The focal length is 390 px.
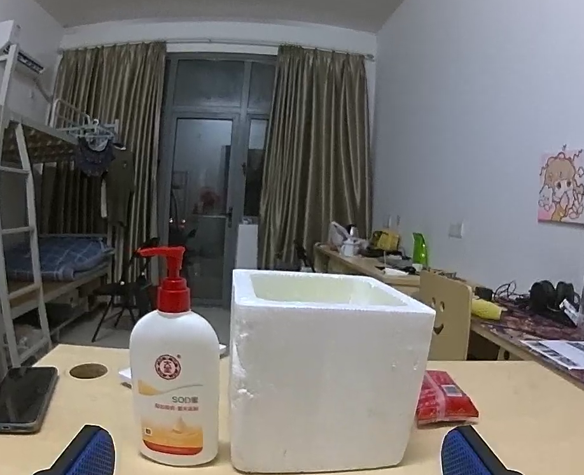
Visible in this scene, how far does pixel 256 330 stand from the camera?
0.292m

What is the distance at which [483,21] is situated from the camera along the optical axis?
6.097 feet

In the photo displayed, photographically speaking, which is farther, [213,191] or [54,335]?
[213,191]

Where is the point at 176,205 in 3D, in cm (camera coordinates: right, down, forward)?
(-115.2, -34.2, 383.9)

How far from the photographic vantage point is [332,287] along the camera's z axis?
463mm

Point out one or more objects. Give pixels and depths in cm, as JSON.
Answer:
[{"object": "red pump", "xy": [173, 297], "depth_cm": 30.0}, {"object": "black phone", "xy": [19, 390], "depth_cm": 36.3}, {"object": "white foam box", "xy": [326, 373], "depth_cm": 30.3}]

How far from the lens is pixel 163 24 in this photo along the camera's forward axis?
3578 mm

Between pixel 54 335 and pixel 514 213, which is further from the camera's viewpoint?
pixel 54 335

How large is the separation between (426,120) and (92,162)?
96.17 inches

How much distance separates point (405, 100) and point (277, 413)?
3213 mm

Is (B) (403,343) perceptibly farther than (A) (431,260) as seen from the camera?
No

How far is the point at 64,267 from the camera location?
266.2 centimetres

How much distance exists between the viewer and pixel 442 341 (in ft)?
3.620

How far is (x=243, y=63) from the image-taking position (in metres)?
3.857

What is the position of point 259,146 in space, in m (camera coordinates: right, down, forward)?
(-0.317, -0.932, 3.924)

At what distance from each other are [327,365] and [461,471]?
22.3cm

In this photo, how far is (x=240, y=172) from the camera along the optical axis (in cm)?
390.9

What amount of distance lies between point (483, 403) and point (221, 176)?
365.2 cm
